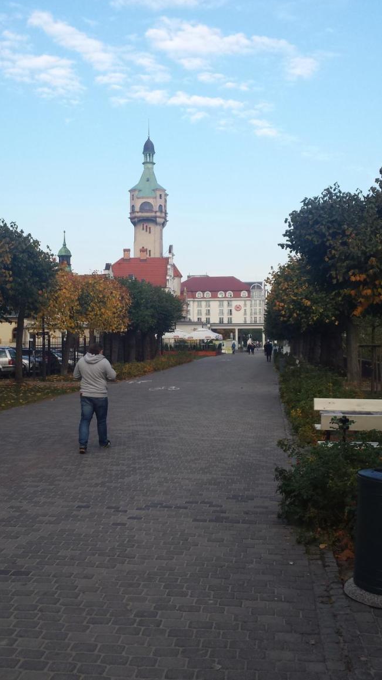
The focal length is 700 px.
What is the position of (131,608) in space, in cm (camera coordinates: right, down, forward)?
(-39, 174, 456)

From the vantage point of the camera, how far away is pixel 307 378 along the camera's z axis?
19.7 m

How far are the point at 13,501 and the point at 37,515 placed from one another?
2.16 ft

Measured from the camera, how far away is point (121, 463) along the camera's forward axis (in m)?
9.78

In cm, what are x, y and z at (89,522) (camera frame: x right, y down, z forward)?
(-97, 174, 668)

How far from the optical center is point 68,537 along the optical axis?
6171 mm

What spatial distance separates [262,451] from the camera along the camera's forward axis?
1082cm

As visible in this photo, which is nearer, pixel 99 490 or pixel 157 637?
pixel 157 637

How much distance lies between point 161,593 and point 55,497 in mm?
3087

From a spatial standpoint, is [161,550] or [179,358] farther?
[179,358]

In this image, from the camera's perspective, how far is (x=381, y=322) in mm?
25763

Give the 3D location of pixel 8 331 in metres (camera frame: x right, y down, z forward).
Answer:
(-15.07, -0.73, 57.97)

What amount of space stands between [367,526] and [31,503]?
3965 millimetres

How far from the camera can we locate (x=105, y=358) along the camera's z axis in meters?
11.1

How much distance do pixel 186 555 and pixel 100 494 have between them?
7.57 feet

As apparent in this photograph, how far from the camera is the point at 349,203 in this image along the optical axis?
16875mm

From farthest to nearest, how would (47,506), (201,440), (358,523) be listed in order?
(201,440), (47,506), (358,523)

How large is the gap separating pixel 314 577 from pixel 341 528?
1.09 meters

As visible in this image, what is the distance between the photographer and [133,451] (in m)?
10.8

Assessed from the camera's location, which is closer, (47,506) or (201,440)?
(47,506)

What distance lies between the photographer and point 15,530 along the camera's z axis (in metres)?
6.40

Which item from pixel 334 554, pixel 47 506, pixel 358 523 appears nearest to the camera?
pixel 358 523

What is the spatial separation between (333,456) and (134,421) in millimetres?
8244
